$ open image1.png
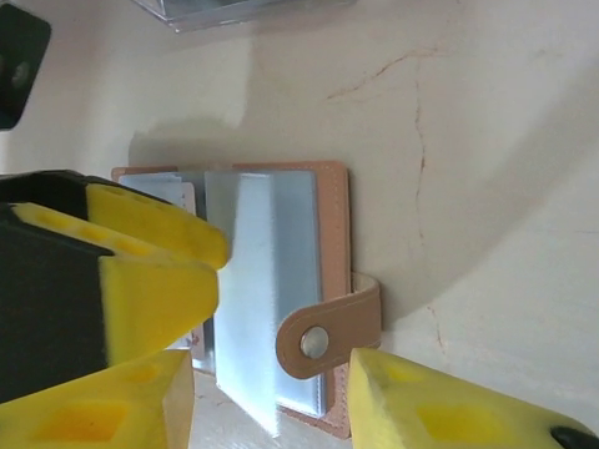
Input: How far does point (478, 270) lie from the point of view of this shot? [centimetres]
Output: Approximately 15.1 centimeters.
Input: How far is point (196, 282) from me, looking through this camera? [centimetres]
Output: Approximately 14.6 centimeters.
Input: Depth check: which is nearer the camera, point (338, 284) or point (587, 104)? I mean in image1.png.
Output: Point (587, 104).
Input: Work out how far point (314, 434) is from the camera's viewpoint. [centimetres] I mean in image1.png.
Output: Approximately 20.3 centimeters.
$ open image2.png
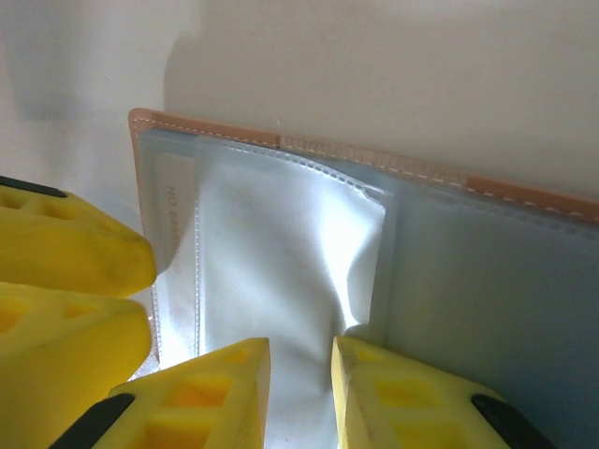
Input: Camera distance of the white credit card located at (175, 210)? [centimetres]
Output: Approximately 11.4 centimeters.
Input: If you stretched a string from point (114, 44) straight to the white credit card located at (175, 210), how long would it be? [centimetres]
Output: Approximately 5.9 centimeters.
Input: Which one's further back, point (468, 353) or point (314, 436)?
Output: Point (314, 436).
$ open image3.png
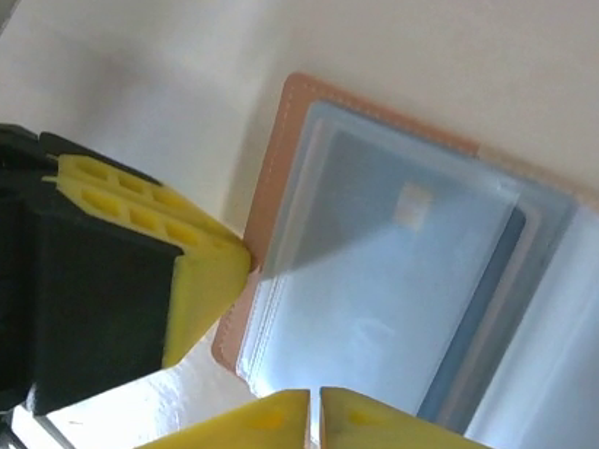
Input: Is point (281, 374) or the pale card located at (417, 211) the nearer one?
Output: The pale card located at (417, 211).
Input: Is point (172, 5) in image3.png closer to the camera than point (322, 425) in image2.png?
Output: No.
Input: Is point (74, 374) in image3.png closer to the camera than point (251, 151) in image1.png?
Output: Yes.
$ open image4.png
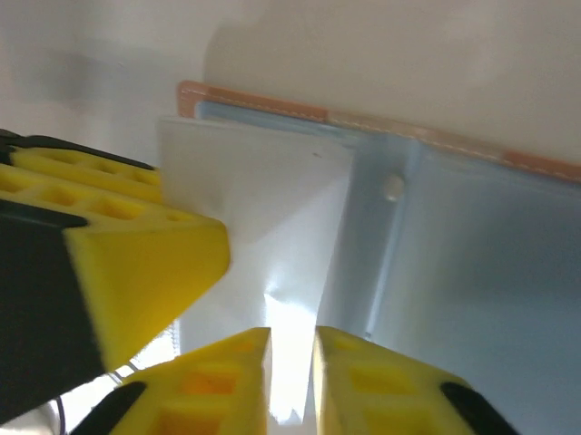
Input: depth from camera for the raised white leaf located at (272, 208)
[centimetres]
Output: Approximately 9.9 centimeters.
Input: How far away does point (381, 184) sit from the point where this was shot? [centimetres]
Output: Approximately 9.3 centimeters.
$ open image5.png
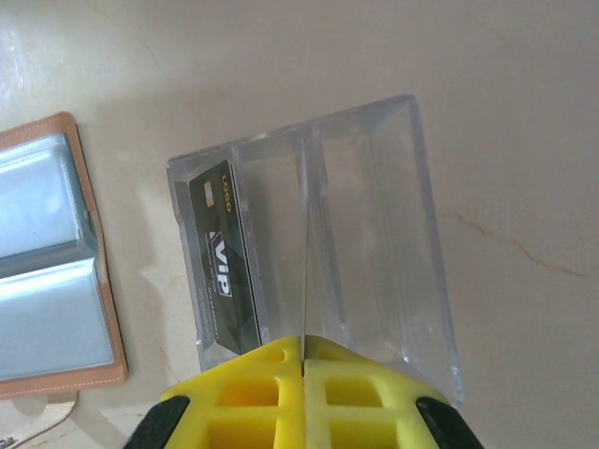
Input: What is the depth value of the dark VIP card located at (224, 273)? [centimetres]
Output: Approximately 16.6 centimeters.
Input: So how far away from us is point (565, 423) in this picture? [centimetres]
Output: Approximately 16.5 centimeters.
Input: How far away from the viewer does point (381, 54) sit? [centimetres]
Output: Approximately 17.4 centimeters.
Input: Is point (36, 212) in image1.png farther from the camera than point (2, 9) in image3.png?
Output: Yes.
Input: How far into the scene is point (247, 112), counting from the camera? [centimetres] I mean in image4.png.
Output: Approximately 11.3 centimeters.
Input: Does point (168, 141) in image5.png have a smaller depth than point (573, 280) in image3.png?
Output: No.
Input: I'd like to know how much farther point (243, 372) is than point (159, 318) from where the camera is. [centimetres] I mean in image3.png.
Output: Approximately 4.5 centimeters.
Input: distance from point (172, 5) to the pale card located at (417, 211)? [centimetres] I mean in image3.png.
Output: Approximately 11.2 centimeters.
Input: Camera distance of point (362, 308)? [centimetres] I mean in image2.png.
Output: Approximately 8.4 centimeters.
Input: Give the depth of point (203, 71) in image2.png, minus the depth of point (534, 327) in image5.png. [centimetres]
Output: -6.9 centimeters.
